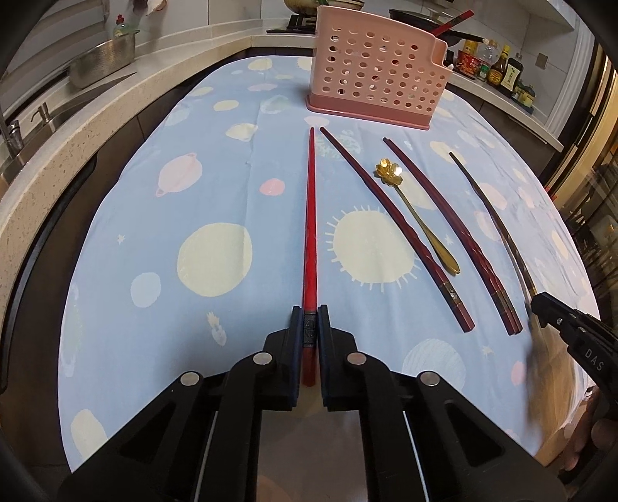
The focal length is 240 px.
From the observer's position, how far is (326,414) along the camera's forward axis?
0.100 m

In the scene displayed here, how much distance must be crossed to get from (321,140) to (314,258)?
14.0 centimetres

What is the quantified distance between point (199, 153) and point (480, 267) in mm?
271

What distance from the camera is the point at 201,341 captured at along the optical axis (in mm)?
114

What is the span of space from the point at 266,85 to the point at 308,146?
199 mm

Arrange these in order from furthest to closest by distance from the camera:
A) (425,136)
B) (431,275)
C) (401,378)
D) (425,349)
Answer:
1. (425,136)
2. (431,275)
3. (425,349)
4. (401,378)

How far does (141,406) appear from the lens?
8.6 centimetres

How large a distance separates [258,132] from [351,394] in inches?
9.50

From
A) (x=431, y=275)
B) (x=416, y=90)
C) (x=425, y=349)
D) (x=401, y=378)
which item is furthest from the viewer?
(x=416, y=90)

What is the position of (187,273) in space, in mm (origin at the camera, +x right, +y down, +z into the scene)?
(-77, 14, 135)

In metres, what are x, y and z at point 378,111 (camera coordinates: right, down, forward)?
(0.090, -0.183, 0.265)

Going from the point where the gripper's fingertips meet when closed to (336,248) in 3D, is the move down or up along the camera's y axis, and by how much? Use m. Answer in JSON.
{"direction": "up", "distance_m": 0.036}

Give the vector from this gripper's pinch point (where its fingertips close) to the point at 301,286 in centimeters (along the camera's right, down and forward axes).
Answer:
(-0.5, -1.4, 0.8)

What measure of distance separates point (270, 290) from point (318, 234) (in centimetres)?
5.2

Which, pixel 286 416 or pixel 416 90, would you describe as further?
pixel 416 90

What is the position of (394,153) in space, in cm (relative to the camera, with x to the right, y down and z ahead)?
(9.1, -10.4, 23.0)

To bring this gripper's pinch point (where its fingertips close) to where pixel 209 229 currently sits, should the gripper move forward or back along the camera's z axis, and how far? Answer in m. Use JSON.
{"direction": "forward", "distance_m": 0.023}

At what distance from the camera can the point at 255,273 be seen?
0.460 ft

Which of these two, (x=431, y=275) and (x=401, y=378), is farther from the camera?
(x=431, y=275)

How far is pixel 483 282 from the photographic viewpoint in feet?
0.500

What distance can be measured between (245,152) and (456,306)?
215 millimetres

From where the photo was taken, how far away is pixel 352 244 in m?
0.159

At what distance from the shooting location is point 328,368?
0.074 metres

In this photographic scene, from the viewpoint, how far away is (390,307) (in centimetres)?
13.7

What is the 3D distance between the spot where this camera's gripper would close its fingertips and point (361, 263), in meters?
0.048

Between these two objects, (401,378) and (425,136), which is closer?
(401,378)

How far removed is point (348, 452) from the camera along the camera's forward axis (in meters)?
0.088
